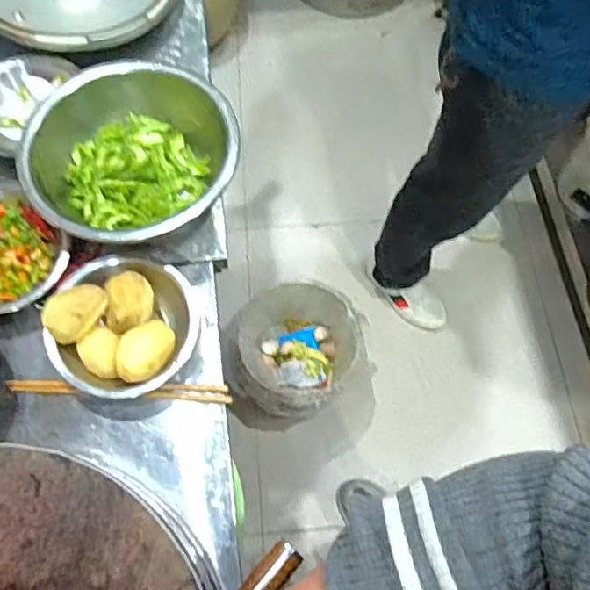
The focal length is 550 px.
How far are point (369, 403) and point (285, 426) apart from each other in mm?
225

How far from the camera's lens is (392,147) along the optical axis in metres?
1.672

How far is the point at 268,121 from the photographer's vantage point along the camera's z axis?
1.615 m

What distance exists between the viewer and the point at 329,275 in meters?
1.518

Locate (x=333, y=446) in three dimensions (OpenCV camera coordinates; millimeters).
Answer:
(91, 363, 1318)

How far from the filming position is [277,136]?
1.600 meters

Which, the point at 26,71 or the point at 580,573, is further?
the point at 26,71

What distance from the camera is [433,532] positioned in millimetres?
279

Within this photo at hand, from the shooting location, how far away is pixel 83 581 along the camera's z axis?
0.449 metres

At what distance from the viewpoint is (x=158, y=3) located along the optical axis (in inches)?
29.08

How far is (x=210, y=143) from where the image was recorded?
2.265 feet

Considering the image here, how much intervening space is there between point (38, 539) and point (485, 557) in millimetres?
370

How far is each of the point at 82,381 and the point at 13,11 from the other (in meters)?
0.514

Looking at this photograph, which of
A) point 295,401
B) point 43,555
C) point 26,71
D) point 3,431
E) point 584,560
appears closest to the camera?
point 584,560

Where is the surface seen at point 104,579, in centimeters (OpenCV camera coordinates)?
(-15.6, 23.2, 44.9)

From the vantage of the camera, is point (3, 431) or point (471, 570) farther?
point (3, 431)

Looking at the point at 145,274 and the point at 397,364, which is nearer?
the point at 145,274

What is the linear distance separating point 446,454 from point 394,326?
34.6 centimetres

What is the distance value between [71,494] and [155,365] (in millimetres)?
142

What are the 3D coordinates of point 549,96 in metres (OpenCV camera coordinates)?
(0.362, -0.283, 0.785)

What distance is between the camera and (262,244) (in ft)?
5.008

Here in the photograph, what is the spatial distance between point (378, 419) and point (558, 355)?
532mm

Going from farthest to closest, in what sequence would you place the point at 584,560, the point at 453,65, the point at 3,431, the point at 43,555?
1. the point at 453,65
2. the point at 3,431
3. the point at 43,555
4. the point at 584,560
